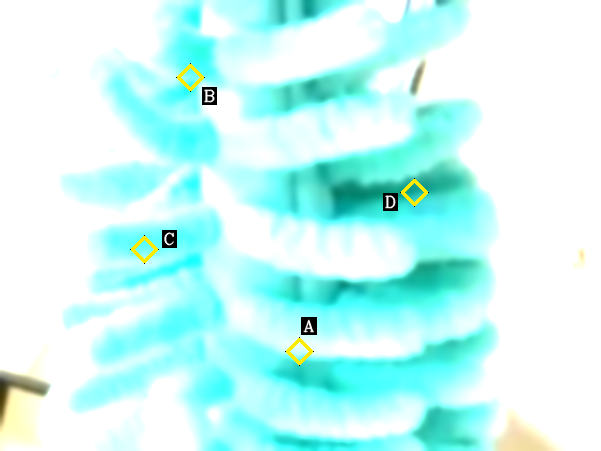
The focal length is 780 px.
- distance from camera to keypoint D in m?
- 0.109 m
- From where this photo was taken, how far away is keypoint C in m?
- 0.110 m
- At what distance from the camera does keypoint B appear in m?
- 0.105 m
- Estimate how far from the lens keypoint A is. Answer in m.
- 0.103 m
